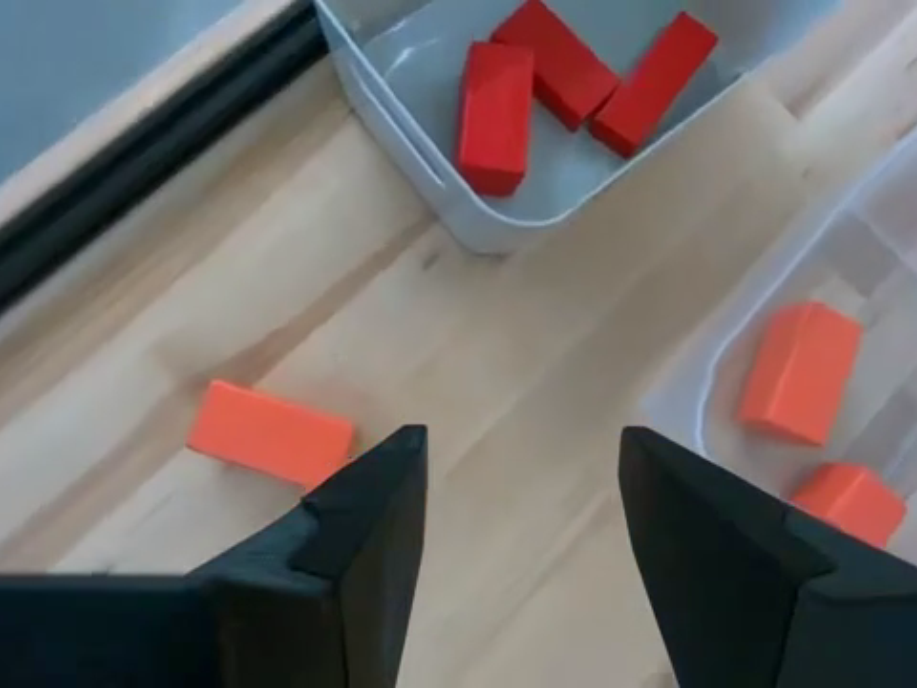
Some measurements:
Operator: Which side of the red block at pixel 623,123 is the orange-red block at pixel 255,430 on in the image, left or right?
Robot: left
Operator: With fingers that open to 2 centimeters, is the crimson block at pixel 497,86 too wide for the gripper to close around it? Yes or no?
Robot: yes
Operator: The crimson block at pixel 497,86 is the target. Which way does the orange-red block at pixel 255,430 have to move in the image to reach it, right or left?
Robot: right
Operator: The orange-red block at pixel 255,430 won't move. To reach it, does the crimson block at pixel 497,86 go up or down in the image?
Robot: down
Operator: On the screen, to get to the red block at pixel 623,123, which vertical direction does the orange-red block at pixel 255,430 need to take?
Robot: up
